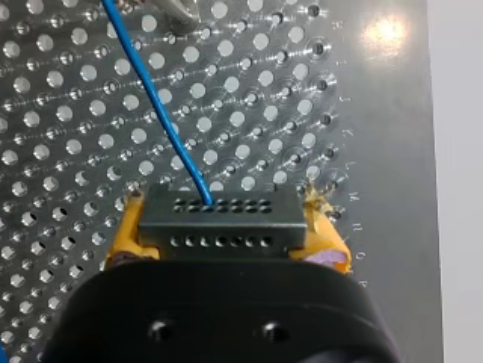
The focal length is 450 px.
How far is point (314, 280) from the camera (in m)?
0.089
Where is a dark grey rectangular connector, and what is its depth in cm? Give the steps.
Location: (251, 226)
Opposite edges: (141, 222), (304, 222)
Apparent size = 304 − 141 = 163 px
Physical size ≈ 4.5 cm
Depth = focal length × physical size ÷ apparent size = 450 × 4.5 ÷ 163 = 12.4 cm
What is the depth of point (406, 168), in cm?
28.1
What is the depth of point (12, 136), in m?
0.278
